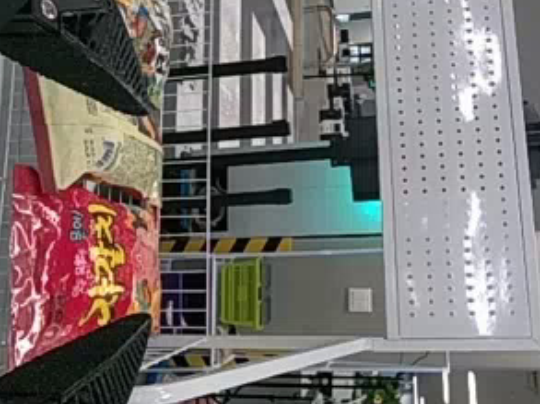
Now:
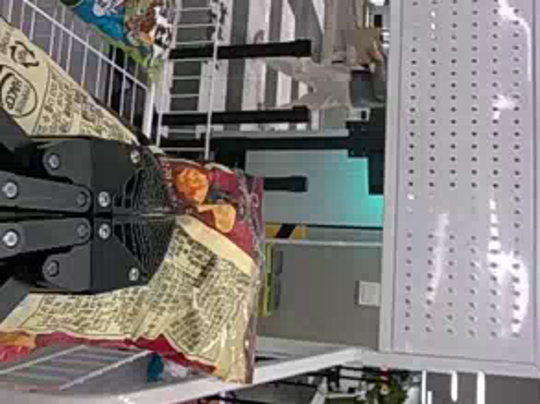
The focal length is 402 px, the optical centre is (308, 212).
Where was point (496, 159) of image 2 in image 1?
[481, 155]
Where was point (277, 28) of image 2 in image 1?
[248, 47]
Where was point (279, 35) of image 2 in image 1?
[250, 54]
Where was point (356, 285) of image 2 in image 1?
[345, 292]
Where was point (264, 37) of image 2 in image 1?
[236, 56]
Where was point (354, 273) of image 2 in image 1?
[343, 281]
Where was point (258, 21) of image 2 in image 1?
[230, 41]
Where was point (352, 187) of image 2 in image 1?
[336, 195]
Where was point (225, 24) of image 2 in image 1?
[198, 45]
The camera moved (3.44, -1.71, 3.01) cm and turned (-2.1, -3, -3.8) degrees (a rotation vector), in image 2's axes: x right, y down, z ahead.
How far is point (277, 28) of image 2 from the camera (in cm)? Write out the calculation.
Same point in image 1: (248, 47)
Lens distortion: small
Without the rotation = (248, 47) rotated by (2.1, 3, 3.8) degrees = (280, 28)
Parallax in x = 280 - 277 = 3 px, too small to triangulate
Depth by eye ≈ 428.3 cm
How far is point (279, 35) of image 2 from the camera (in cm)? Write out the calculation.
Same point in image 1: (250, 54)
Lens distortion: small
Without the rotation = (250, 54) rotated by (2.1, 3, 3.8) degrees = (282, 35)
Parallax in x = 282 - 279 = 3 px, too small to triangulate
Depth by eye ≈ 434.4 cm
